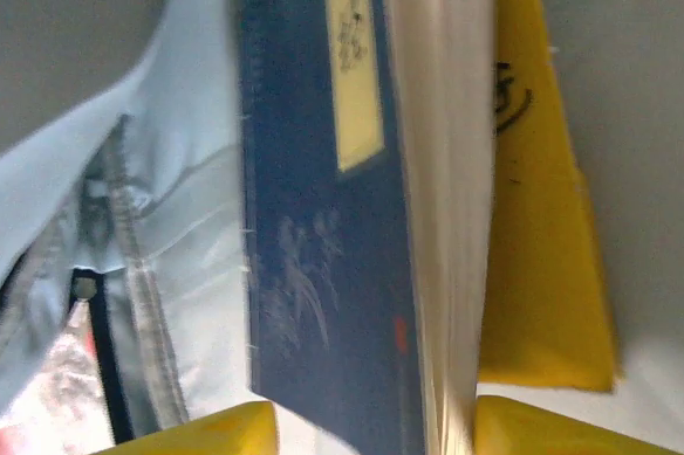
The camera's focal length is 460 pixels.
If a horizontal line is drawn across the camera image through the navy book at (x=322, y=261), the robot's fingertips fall below it.
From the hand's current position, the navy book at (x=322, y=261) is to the left.
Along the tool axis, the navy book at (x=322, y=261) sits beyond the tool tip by 52 millimeters.
